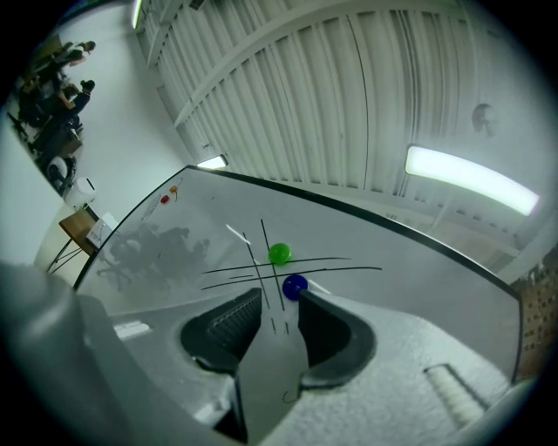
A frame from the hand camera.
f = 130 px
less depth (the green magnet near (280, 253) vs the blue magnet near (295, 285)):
The blue magnet
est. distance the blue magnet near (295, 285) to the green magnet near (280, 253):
44 mm
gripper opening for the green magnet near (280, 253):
29 mm
